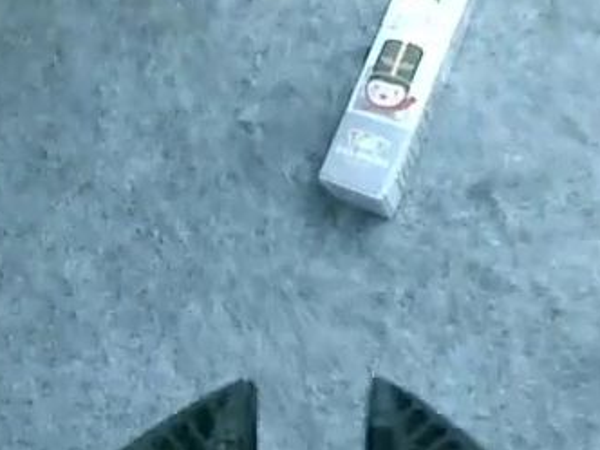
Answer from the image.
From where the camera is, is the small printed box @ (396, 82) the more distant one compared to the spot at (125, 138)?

No.

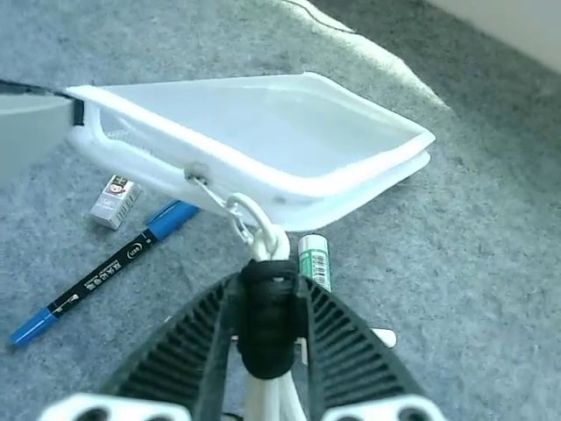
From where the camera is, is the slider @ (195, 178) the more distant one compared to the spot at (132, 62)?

No.

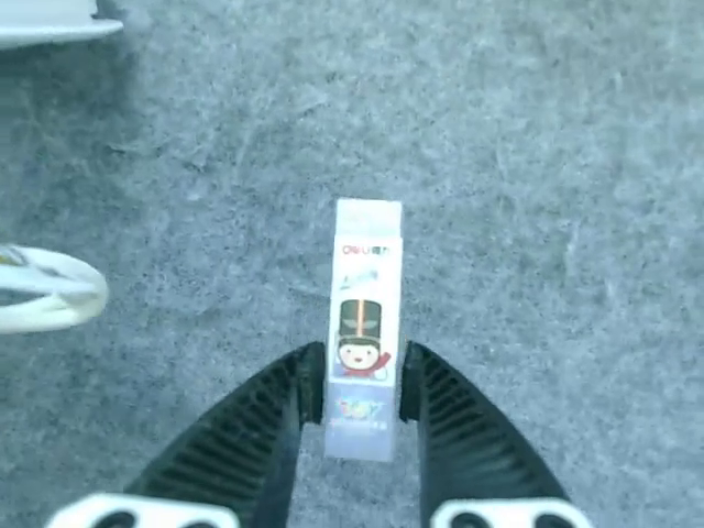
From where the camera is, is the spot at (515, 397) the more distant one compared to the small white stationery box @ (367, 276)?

Yes.

